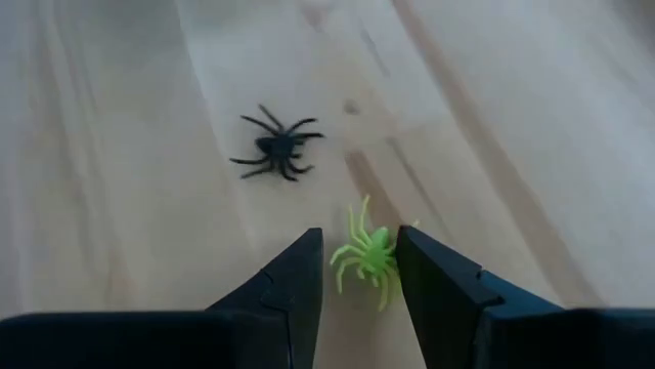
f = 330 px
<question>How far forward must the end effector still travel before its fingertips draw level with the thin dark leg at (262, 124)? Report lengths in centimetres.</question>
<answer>Around 3.4 cm.</answer>
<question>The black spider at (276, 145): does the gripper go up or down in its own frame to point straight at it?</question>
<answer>Up.</answer>
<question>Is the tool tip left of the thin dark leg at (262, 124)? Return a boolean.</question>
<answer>False</answer>
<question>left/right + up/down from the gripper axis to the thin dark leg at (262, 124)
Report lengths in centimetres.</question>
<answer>3.9 cm left, 3.2 cm up.</answer>
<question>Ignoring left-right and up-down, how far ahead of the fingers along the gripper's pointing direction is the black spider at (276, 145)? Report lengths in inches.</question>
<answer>Around 1.1 in.</answer>
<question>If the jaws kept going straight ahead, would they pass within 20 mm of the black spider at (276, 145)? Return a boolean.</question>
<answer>False</answer>
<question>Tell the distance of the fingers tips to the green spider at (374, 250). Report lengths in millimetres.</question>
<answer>Around 6 mm.</answer>
